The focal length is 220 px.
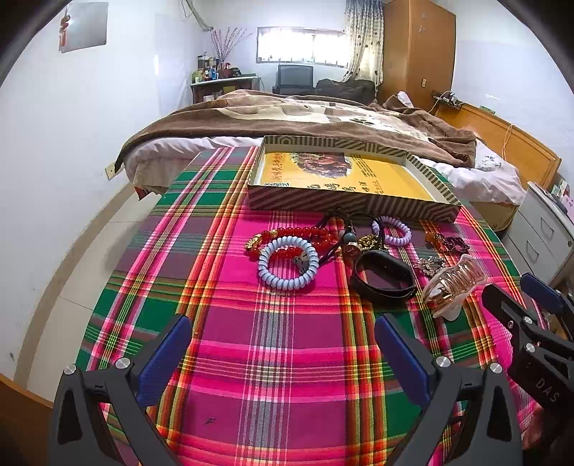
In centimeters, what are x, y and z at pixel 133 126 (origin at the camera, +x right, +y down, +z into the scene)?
(-112.5, -92.4, 115.6)

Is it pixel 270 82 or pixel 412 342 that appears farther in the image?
pixel 270 82

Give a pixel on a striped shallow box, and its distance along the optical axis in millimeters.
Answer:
(323, 203), 270 millimeters

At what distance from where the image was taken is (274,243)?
20.9 cm

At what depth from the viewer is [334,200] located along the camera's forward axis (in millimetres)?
265

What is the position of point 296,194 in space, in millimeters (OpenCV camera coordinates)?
(14, -67, 260)

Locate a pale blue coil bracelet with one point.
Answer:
(287,263)

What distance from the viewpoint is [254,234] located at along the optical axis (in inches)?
9.67

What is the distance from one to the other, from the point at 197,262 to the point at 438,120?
1.848 meters

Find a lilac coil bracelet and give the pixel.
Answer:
[391, 230]

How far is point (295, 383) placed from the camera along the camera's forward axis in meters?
0.135

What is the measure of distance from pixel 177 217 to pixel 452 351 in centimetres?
35.1

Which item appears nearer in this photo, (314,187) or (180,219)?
(180,219)

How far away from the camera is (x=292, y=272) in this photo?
0.687 ft

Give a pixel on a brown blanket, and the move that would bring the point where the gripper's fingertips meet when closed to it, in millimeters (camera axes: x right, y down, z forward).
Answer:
[305,114], offset (104, -713, 817)

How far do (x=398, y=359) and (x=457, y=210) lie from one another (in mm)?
306

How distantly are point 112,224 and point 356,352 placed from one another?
1.487 meters

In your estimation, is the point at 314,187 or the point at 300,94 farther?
the point at 300,94

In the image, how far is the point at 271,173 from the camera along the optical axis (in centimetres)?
35.3

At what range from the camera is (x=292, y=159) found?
39.8 centimetres

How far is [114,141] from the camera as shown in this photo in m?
1.006

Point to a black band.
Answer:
(382, 274)
